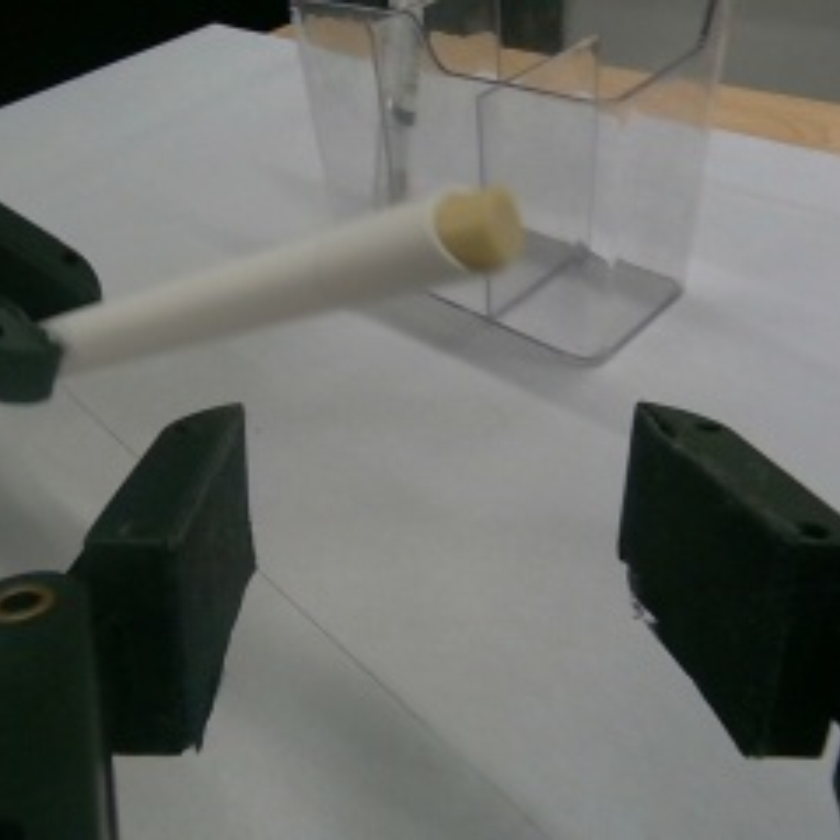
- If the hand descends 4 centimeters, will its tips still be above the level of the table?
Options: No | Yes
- Yes
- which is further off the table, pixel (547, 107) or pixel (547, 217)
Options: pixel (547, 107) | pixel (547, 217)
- pixel (547, 107)
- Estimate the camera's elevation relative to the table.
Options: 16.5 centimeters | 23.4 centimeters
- 16.5 centimeters
